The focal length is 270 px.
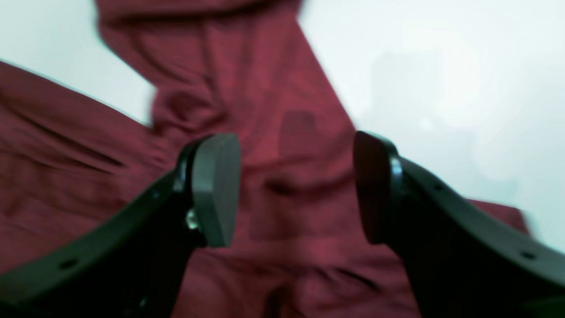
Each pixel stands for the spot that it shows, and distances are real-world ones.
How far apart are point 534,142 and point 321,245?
0.16 metres

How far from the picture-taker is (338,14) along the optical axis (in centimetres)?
18.3

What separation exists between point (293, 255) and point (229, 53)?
0.16 meters

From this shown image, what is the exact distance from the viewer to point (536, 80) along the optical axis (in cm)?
17.0

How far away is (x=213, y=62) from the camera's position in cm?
19.4

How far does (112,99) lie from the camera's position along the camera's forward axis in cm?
20.5

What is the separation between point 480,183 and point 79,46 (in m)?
0.31

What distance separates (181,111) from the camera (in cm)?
20.2

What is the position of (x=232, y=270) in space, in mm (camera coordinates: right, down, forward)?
(-39, 88, 211)

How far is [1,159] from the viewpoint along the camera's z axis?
8.75 inches

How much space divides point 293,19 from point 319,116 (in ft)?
0.23

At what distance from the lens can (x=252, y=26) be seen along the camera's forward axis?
0.19 metres

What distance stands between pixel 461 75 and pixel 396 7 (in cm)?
6.4

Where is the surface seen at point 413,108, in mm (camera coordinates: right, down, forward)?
(90, -35, 181)

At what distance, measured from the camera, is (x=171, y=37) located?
197mm

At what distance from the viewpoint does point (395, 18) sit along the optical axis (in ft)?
0.59

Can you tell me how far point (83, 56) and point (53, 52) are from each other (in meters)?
0.02

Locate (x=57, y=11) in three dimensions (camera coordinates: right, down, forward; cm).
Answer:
(-16.8, -11.0, 20.6)
